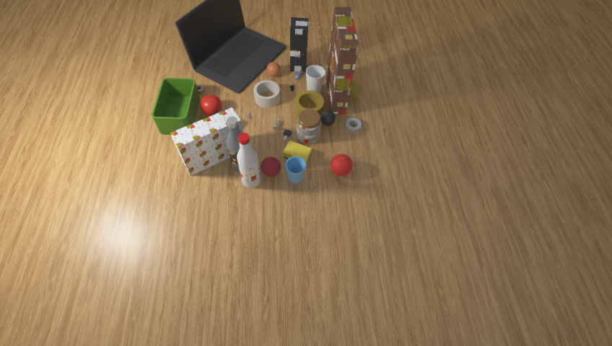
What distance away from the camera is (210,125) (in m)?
1.086

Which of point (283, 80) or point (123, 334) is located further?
point (283, 80)

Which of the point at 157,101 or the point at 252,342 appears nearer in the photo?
the point at 252,342

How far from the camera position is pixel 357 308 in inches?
38.22

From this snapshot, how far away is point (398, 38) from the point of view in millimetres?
1592

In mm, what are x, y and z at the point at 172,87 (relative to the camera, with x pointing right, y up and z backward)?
(-494, 316, -1317)

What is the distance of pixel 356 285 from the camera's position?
39.52 inches

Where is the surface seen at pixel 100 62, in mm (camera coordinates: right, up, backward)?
(-827, 446, -1437)

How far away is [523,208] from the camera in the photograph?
3.796 ft

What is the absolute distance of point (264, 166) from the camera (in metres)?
1.135

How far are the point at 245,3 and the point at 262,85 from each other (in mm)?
582

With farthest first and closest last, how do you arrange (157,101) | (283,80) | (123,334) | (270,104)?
(283,80)
(270,104)
(157,101)
(123,334)

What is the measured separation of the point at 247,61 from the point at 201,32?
7.99 inches

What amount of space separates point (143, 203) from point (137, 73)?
1.964ft

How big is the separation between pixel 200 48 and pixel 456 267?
1.202 m

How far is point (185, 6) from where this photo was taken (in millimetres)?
1656

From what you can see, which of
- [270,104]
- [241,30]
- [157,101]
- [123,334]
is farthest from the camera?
[241,30]

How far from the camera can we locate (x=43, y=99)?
52.05 inches

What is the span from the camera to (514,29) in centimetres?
166.3

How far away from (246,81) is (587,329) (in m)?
1.335

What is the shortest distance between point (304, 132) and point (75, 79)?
0.931 meters

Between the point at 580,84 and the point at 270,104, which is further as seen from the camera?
the point at 580,84

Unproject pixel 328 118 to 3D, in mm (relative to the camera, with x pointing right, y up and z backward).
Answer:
(81, 193, -1263)
